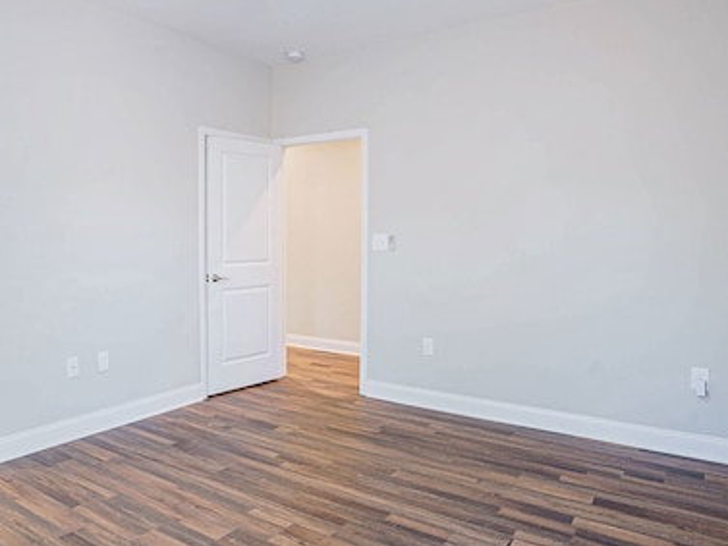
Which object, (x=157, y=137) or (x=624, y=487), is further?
(x=157, y=137)

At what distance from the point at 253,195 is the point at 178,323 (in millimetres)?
1309

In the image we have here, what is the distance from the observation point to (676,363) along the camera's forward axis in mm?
3807

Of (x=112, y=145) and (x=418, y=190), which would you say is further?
(x=418, y=190)

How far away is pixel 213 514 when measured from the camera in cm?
266

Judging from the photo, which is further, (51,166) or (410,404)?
(410,404)

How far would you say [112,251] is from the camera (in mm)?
3673

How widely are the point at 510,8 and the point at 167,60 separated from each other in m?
2.43

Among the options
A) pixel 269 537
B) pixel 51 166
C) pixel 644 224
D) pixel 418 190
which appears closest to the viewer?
pixel 269 537

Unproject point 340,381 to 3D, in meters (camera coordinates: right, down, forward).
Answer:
(-0.24, 0.96, 5.27)

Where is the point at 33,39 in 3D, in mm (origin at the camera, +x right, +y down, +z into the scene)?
(-1961, -1394, 3069)

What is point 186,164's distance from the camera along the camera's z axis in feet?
13.9

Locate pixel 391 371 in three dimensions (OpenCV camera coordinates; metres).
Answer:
(0.18, 0.77, 4.70)

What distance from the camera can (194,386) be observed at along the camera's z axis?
4383 mm

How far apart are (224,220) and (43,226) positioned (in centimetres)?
162

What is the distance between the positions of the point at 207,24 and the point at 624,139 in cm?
286

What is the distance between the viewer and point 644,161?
3819mm

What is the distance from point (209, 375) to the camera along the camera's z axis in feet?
14.8

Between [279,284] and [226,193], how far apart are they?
99 centimetres

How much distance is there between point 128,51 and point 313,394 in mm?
3007

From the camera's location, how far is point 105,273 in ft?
11.9

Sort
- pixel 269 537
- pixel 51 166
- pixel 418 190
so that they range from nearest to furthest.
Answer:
pixel 269 537 < pixel 51 166 < pixel 418 190

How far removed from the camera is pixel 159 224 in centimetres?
404
